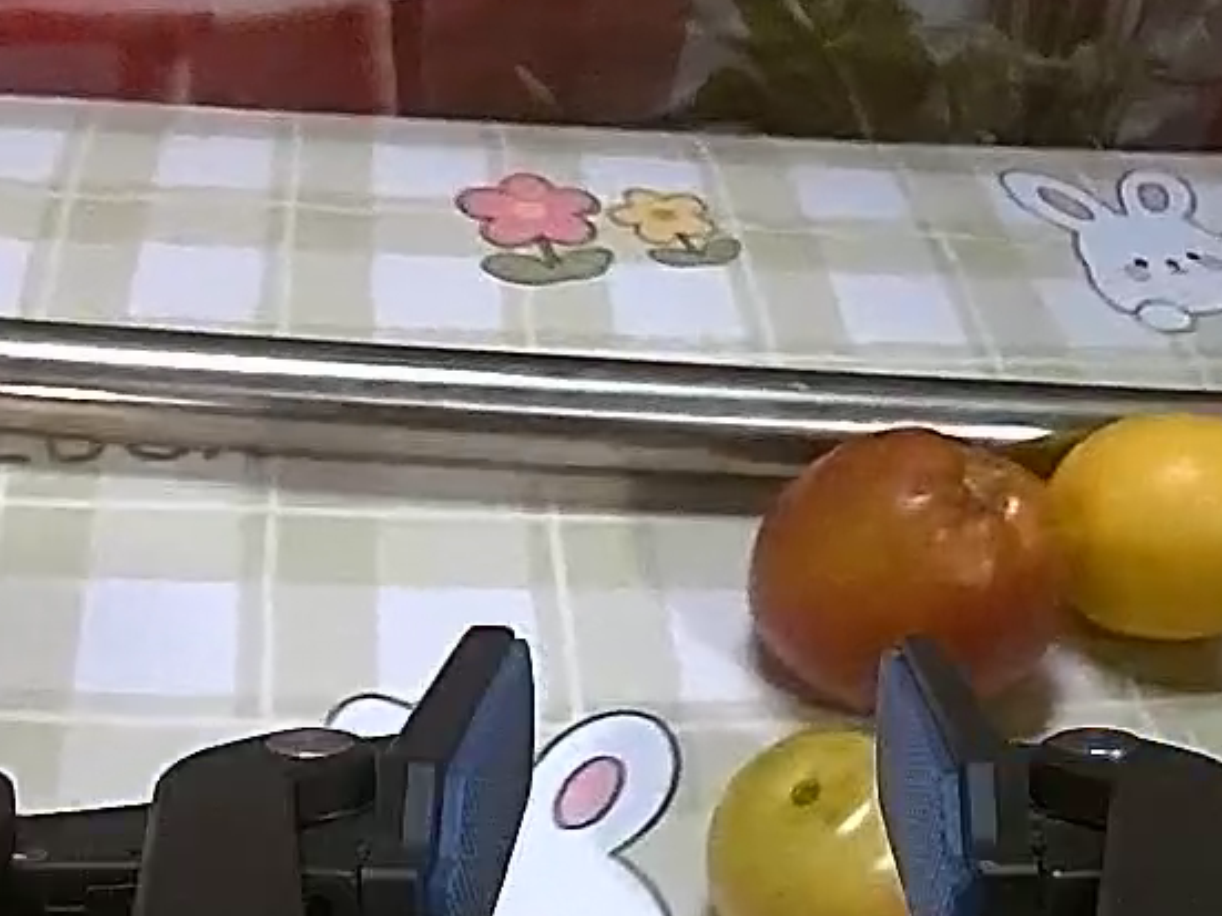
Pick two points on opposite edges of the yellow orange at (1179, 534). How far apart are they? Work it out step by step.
Real size ≈ 5.4 cm
Endpoints: (1160, 416), (1198, 643)
Size in pixels = √((1198 - 1160)² + (643 - 416)²) = 230 px
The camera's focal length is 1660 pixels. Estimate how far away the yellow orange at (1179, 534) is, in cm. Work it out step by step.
Depth = focal length × real size / size in pixels = 1660 × 5.4 / 230 = 39.0 cm
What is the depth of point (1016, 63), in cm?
76.8
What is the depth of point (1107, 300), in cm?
49.4
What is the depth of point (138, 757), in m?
0.311
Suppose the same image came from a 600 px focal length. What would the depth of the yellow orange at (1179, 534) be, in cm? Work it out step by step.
Depth = focal length × real size / size in pixels = 600 × 5.4 / 230 = 14.1 cm
